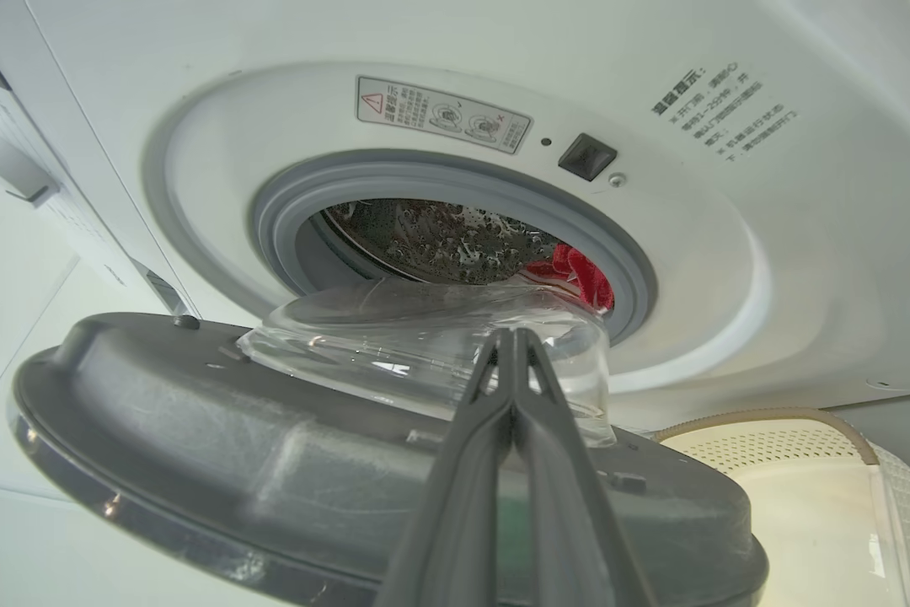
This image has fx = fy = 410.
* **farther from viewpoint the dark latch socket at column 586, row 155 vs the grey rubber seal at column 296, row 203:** The grey rubber seal
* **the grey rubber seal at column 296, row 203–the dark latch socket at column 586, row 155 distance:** 7 inches
